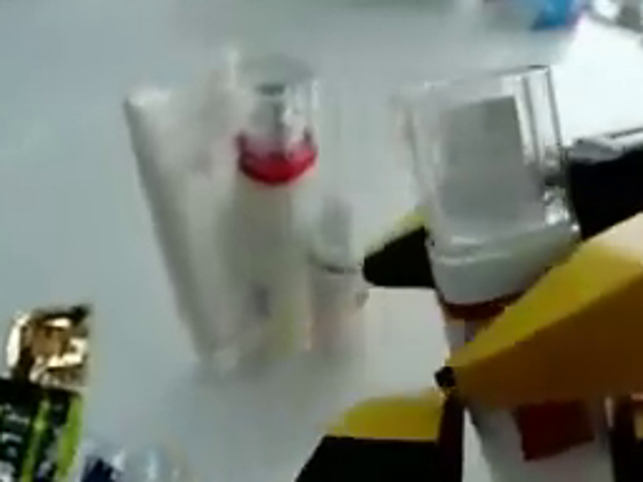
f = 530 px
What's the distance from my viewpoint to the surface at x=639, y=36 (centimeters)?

Somewhere near 82.7 centimeters.

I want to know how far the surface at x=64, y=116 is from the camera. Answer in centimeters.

It's roughly 52.6 centimeters from the lens.

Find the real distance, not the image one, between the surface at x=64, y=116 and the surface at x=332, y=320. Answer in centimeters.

Somewhere around 40.9 centimeters.

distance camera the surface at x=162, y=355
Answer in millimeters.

Around 325 millimeters.

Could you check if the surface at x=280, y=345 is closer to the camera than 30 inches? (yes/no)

Yes.

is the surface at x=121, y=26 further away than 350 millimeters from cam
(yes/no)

Yes.

